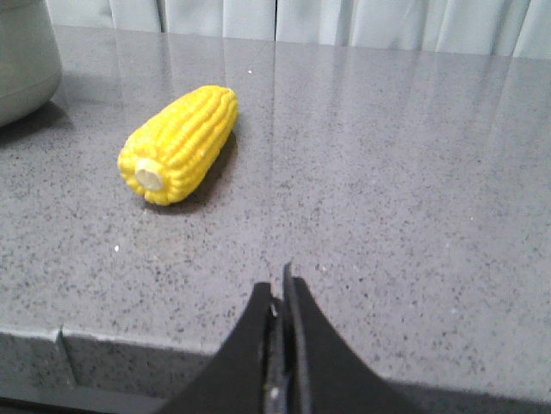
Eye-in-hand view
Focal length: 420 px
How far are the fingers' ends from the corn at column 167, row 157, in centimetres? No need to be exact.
16 centimetres
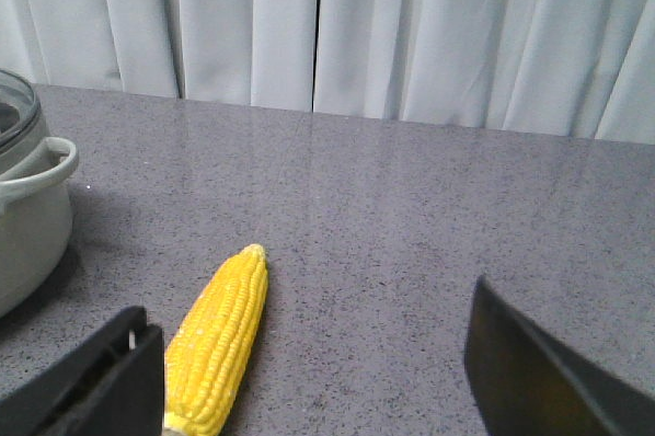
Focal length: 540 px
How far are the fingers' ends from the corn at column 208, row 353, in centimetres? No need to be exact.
23 centimetres
